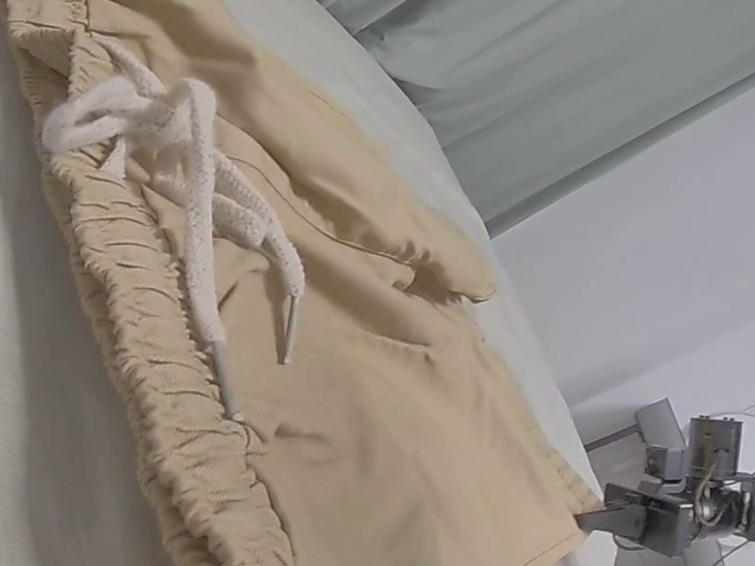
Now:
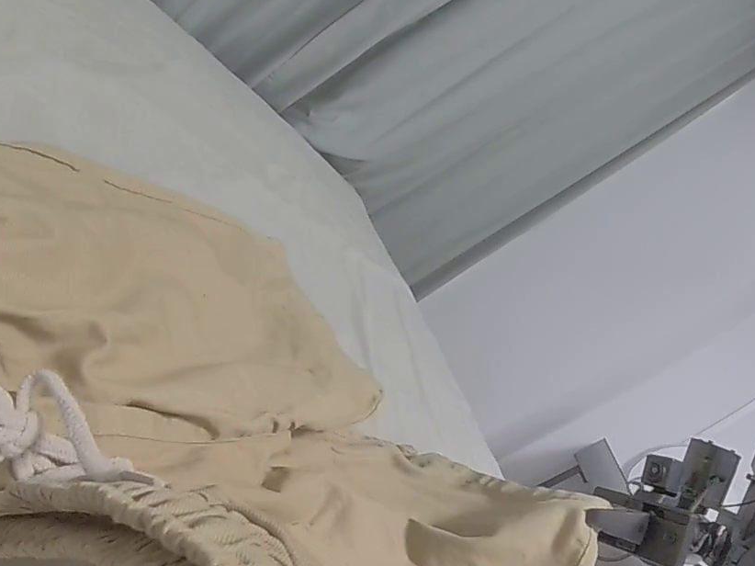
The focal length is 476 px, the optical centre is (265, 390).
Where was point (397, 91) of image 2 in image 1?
[474, 18]
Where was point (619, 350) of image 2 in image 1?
[688, 307]
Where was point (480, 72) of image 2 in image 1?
[561, 4]
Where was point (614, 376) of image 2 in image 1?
[680, 334]
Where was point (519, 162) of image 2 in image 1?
[595, 102]
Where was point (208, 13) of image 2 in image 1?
out of view
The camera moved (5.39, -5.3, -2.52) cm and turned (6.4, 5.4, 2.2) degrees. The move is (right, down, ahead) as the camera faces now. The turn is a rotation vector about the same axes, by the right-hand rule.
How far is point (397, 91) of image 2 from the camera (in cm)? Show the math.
Same point in image 1: (474, 18)
Lens distortion: too large to triangulate
Depth ≈ 128.7 cm
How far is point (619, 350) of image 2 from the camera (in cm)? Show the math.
Same point in image 1: (688, 307)
Lens distortion: too large to triangulate
Depth ≈ 181.3 cm
